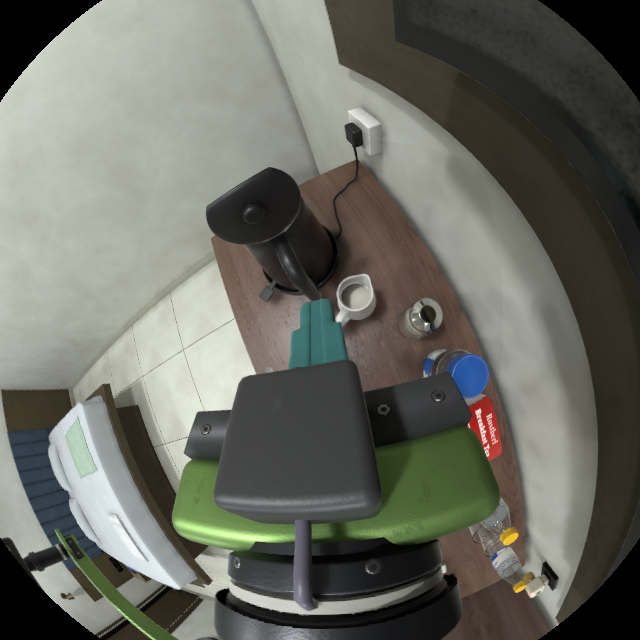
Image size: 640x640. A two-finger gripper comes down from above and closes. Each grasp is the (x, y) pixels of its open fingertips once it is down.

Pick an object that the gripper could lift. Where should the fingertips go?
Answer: [[410, 298], [433, 336]]

